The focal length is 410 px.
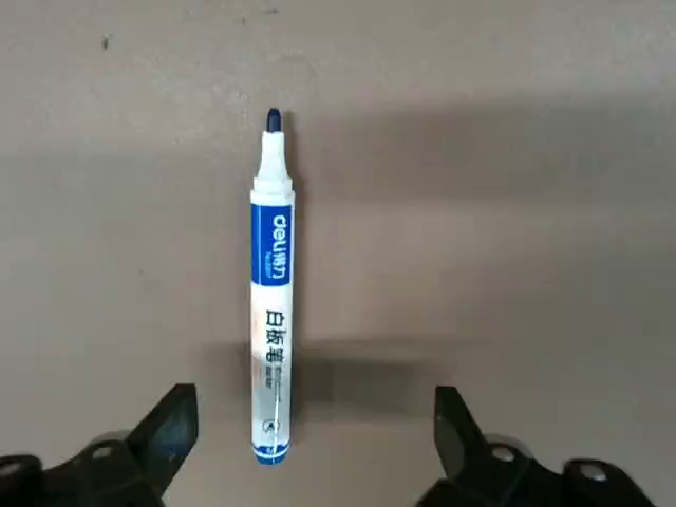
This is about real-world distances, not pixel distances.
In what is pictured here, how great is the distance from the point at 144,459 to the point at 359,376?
82 millimetres

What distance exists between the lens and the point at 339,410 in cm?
16.8

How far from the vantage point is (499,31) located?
123 millimetres

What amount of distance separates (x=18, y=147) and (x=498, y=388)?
0.665 feet

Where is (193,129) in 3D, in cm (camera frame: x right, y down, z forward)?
(-5.1, -4.5, 14.2)

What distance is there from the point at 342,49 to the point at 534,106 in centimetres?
6.3

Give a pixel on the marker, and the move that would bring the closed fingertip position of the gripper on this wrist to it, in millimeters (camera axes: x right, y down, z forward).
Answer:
[269, 295], offset (-16, -38, -12)

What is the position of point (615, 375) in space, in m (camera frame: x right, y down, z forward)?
(0.102, 0.043, 0.151)

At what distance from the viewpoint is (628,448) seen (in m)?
0.159

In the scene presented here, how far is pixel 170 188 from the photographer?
149 mm

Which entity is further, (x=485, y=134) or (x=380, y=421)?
(x=380, y=421)

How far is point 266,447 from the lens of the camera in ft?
0.528

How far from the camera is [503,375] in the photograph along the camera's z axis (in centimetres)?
15.6

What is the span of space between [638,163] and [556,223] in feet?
0.098

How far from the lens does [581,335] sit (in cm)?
14.8

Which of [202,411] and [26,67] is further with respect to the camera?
[202,411]

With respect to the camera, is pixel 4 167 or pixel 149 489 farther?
pixel 4 167

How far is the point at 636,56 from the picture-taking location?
12.1cm
